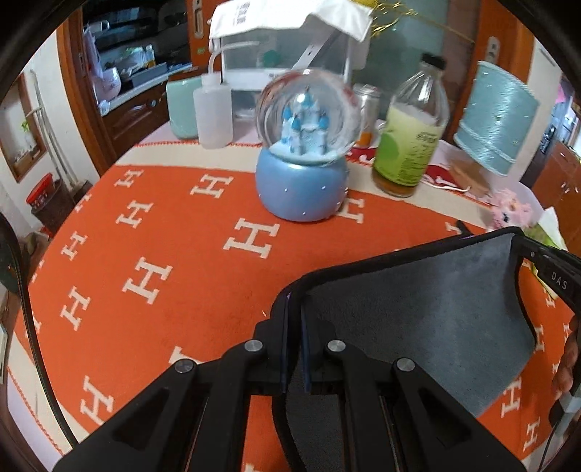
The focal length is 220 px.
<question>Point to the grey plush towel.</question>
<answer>(417, 309)</answer>
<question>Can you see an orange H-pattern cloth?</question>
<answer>Yes.</answer>
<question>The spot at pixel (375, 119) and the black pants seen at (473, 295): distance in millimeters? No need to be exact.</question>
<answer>No black pants in view.</answer>
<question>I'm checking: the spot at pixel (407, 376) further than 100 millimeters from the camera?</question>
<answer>No.</answer>
